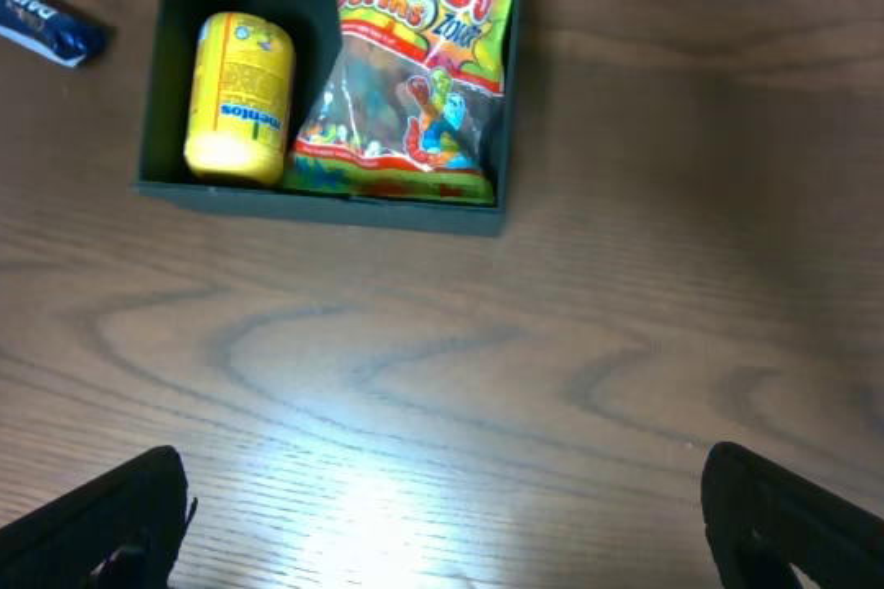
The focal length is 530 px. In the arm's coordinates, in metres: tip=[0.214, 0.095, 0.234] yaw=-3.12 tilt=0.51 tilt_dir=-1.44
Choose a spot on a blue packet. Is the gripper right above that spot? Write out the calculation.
Blue packet: at (49, 31)
Going straight down, the gripper lands at: (462, 378)
Error right in the picture ≈ -0.270 m
Error up in the picture ≈ 0.225 m
Picture right, in the arm's axes = (cos(yaw), sin(yaw)) = (cos(-3.12), sin(-3.12)) = (-1.000, -0.022)
Picture up, in the arm's axes = (-sin(yaw), cos(yaw)) = (0.022, -1.000)
Move = error right * picture right + error up * picture up = -0.270 * (-1.000, -0.022) + 0.225 * (0.022, -1.000) = (0.275, -0.219) m
New position = tip + move = (0.214, 0.095) + (0.275, -0.219) = (0.489, -0.124) m
Distance to move = sqrt(0.275^2 + (-0.219)^2) = 0.352 m
Lined up (within 0.02 m)? 0.352 >= 0.02, so no
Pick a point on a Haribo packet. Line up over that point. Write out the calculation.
Haribo packet: at (398, 123)
Going straight down, the gripper lands at: (462, 378)
Error right in the picture ≈ -0.037 m
Error up in the picture ≈ 0.152 m
Picture right, in the arm's axes = (cos(yaw), sin(yaw)) = (cos(-3.12), sin(-3.12)) = (-1.000, -0.022)
Picture up, in the arm's axes = (-sin(yaw), cos(yaw)) = (0.022, -1.000)
Move = error right * picture right + error up * picture up = -0.037 * (-1.000, -0.022) + 0.152 * (0.022, -1.000) = (0.040, -0.151) m
New position = tip + move = (0.214, 0.095) + (0.040, -0.151) = (0.254, -0.056) m
Distance to move = sqrt(0.040^2 + (-0.151)^2) = 0.156 m
Lined up already (within 0.02 m)? 0.156 >= 0.02, so no
